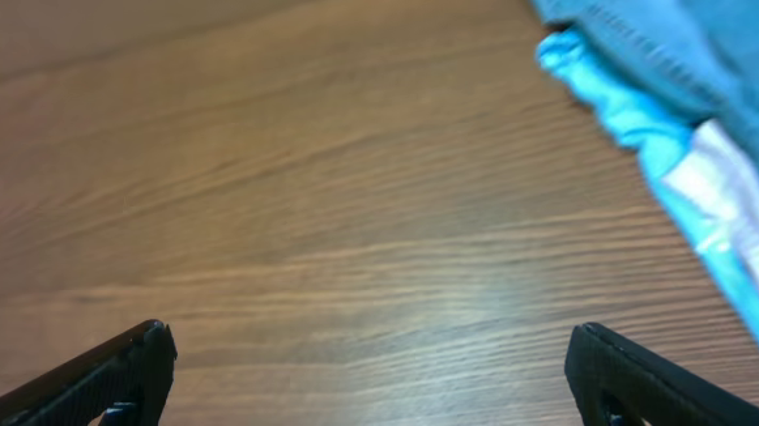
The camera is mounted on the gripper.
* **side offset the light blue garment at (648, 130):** right by 8.8 inches
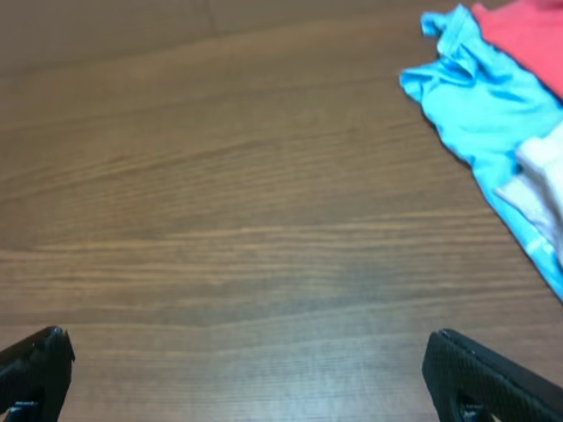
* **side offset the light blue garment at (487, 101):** right by 9.5 inches
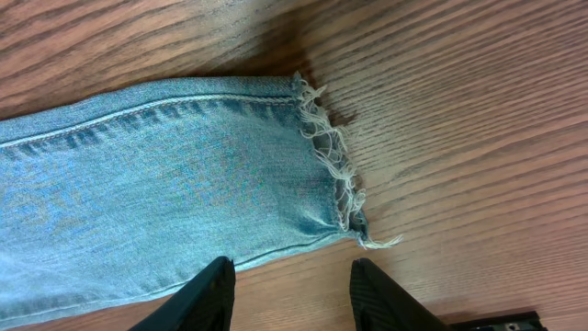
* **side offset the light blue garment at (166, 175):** left by 2.7 inches
